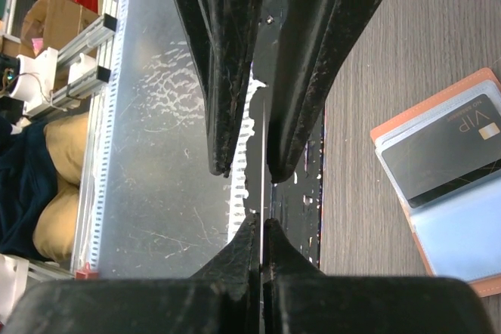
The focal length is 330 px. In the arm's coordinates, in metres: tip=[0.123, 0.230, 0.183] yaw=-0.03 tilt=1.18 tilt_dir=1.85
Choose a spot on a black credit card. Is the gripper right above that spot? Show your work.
Black credit card: pixel (465, 145)
Going straight down, the gripper lands at: (383, 237)
Gap right in the picture ≈ 0.074 m
Gap up in the picture ≈ 0.064 m
Picture right, in the arm's axes = (cos(yaw), sin(yaw)) = (cos(-0.03), sin(-0.03)) = (1.000, -0.030)
Picture up, in the arm's axes = (-sin(yaw), cos(yaw)) = (0.030, 1.000)
Move = gap right × picture right + gap up × picture up = 0.074 × (1.000, -0.030) + 0.064 × (0.030, 1.000) = (0.076, 0.062) m
Goal = tip + move = (0.123, 0.230) + (0.076, 0.062) = (0.199, 0.292) m
Length of the move = √(0.076² + 0.062²) = 0.098 m
Lined up (within 0.02 m)? 0.098 ≥ 0.02, so no
